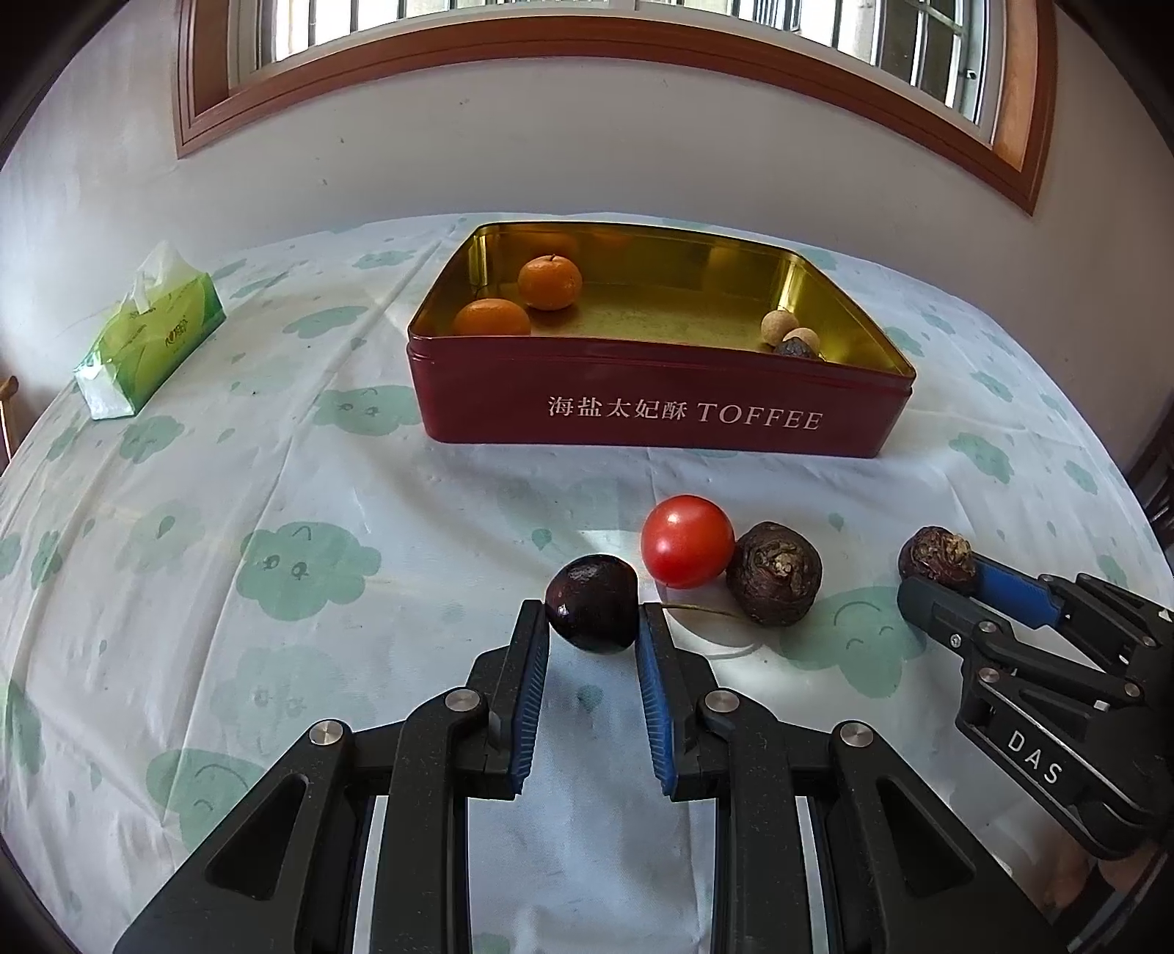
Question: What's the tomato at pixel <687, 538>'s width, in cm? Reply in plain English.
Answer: The width of the tomato at pixel <687, 538> is 3.0 cm.

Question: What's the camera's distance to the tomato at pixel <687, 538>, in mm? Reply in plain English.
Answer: Measured from the camera, the tomato at pixel <687, 538> is 137 mm away.

